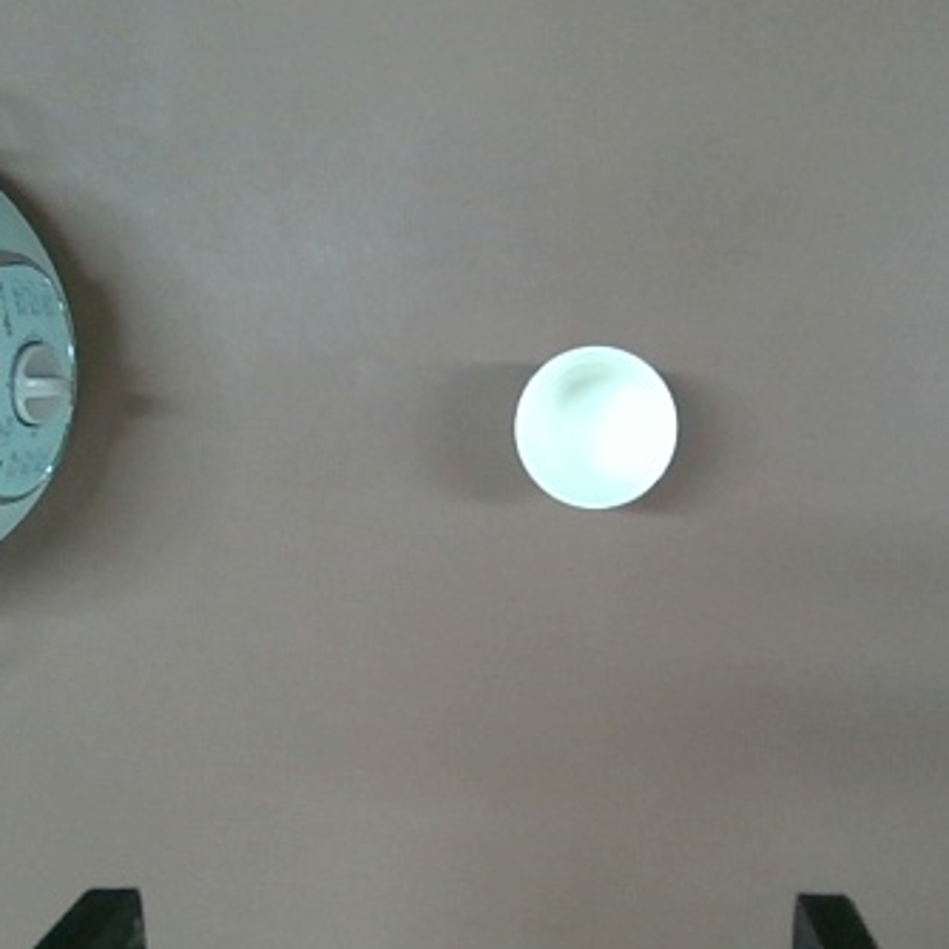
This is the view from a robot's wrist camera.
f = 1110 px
Can you estimate how wide the cup actually is (centimetres)? Number only.
7.7

Estimate how far from the lens the cup is. [centimetres] Number only.
53.9

